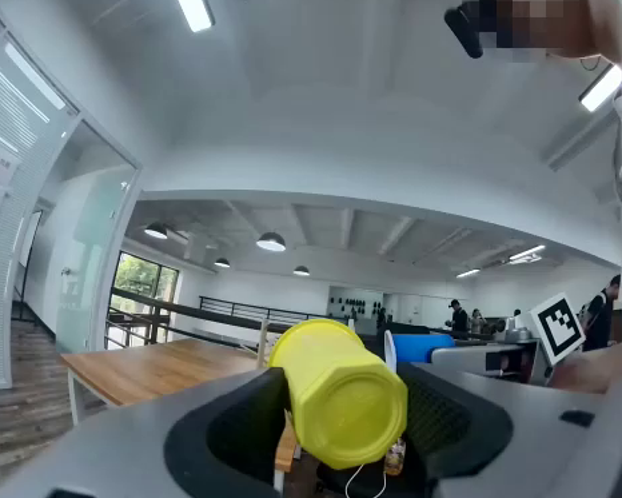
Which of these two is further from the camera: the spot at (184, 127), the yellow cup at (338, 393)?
the spot at (184, 127)
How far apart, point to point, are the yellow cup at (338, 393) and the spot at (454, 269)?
7.29 m
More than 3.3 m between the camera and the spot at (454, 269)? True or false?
true
